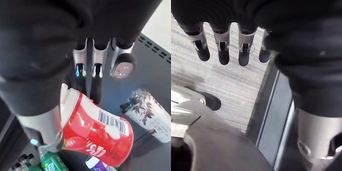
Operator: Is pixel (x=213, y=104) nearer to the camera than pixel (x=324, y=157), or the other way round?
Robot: pixel (x=324, y=157)
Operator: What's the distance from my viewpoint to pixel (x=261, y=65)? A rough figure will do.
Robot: about 0.66 m
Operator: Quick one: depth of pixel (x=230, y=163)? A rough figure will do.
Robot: about 0.08 m
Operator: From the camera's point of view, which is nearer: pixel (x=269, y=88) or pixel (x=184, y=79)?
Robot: pixel (x=184, y=79)
